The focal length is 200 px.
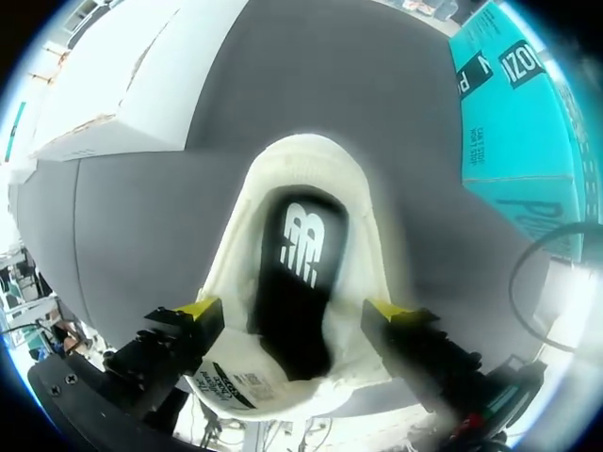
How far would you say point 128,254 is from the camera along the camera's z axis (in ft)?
0.60

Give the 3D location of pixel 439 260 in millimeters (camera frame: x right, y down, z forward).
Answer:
(165, 38, 182)

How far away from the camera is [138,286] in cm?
18.9

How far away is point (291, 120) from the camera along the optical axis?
0.547ft

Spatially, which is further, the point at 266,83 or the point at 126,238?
the point at 126,238

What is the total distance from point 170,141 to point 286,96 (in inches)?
4.68

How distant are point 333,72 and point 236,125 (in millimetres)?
117

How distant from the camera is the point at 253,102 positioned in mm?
164

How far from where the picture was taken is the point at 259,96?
0.536 feet

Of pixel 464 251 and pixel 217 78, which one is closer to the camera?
pixel 217 78

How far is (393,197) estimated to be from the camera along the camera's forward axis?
0.17 m

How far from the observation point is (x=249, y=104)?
16.4 cm

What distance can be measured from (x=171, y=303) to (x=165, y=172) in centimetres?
14.9

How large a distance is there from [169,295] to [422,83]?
39.7 centimetres

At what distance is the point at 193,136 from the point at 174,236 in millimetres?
105

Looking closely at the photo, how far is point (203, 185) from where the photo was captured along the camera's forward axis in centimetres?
17.4

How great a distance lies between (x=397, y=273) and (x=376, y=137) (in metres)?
0.14

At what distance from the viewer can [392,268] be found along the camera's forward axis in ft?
0.60

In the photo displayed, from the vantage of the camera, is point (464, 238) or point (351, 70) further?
point (464, 238)

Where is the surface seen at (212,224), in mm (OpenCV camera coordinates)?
(-79, -2, 178)

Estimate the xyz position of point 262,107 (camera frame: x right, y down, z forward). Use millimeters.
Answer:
(-32, -114, 165)
